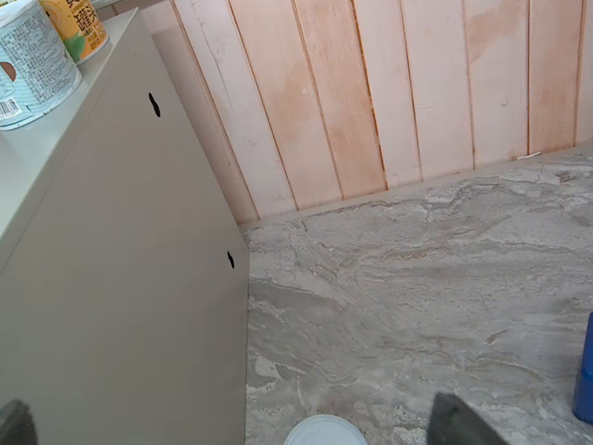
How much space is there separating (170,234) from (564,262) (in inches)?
16.39

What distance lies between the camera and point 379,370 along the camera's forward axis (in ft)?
1.611

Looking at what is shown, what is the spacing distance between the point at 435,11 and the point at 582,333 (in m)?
0.350

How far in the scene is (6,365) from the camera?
7.21 inches

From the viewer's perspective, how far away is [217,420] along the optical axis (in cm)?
41.4

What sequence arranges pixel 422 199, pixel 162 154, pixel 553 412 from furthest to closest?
pixel 422 199 → pixel 553 412 → pixel 162 154

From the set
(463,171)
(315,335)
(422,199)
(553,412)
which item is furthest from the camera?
(463,171)

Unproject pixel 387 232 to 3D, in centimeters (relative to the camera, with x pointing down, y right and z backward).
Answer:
(0.9, 11.2, -61.3)

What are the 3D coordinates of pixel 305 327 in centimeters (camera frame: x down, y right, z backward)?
(11.4, 0.5, -54.6)

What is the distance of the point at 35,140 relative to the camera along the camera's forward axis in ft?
0.843

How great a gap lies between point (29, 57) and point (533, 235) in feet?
1.776

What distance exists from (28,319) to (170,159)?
238mm

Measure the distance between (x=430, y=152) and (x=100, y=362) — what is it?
536 mm

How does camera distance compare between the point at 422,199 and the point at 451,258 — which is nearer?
the point at 451,258

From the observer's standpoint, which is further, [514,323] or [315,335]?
[315,335]

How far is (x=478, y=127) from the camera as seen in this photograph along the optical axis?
63.9 centimetres

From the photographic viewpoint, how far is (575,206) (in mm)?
571

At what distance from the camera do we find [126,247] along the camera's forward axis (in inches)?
11.91

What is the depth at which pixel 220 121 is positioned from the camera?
0.614 metres

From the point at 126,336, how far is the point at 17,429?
210 mm

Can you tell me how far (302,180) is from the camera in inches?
26.92

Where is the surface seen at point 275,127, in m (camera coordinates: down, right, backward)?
(-0.128, -0.035, -0.624)

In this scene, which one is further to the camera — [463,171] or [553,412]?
[463,171]
